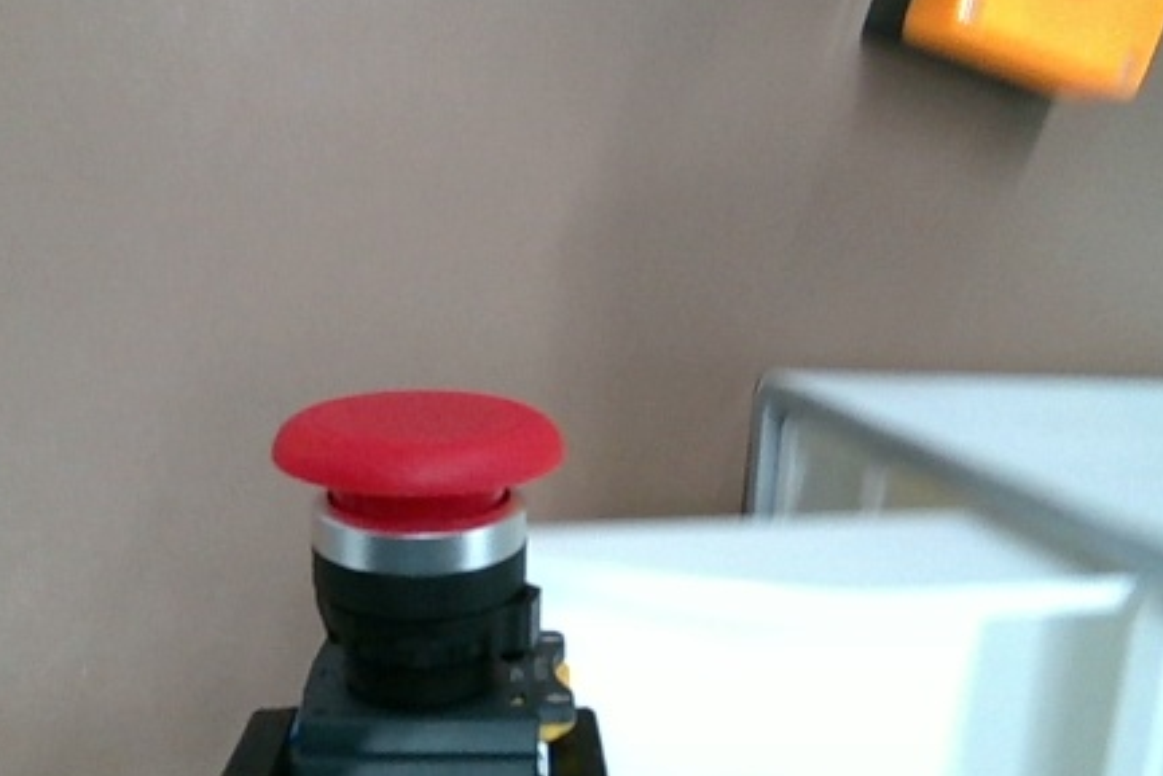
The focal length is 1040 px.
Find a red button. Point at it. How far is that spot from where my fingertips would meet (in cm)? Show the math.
Where the fingertips would meet: at (421, 761), depth ≈ 16.4 cm
Red button: at (409, 460), depth ≈ 13.2 cm
Forward = object depth − fingertip depth = 13.2 − 16.4 = -3.2 cm
Right of the fingertips ≈ 0.1 cm
Down from the fingertips ≈ -5.0 cm
Distance = √(forward² + right² + down²) = √((-3.2)² + 0.1² + (-5.0)²) = 5.9 cm
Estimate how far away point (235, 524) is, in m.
0.41
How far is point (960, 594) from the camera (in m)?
0.24
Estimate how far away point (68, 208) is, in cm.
37.7
